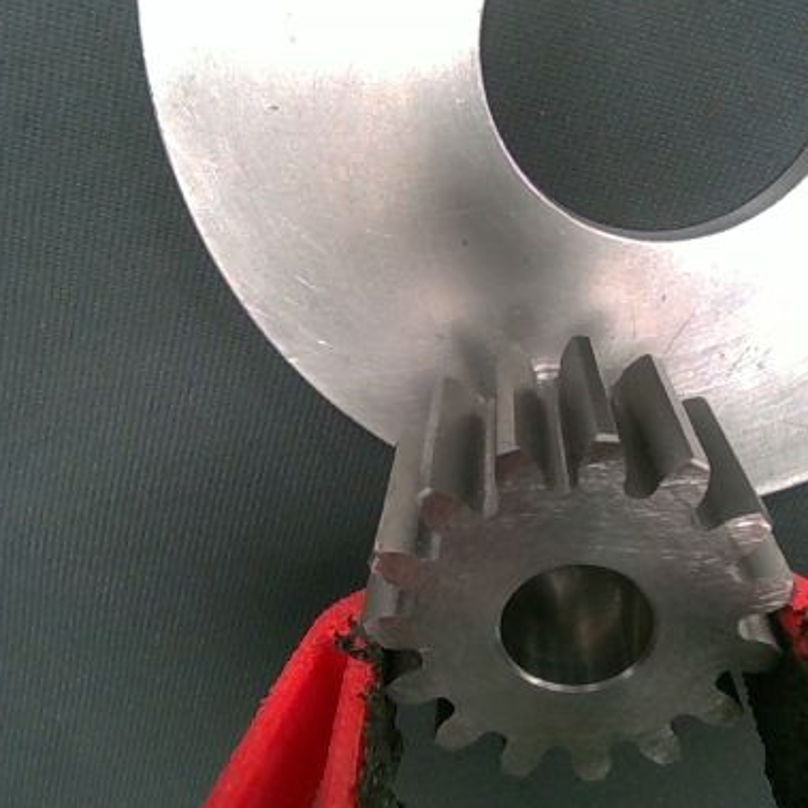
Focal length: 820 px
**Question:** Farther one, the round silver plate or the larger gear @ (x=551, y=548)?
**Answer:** The round silver plate

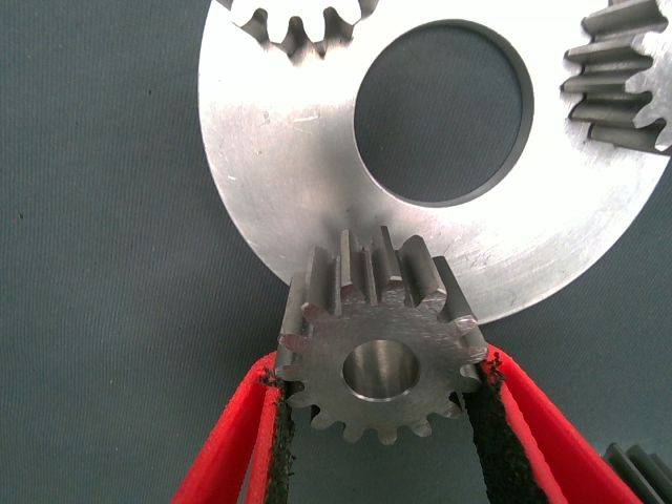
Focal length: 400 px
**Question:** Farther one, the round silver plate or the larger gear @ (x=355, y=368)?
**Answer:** The round silver plate

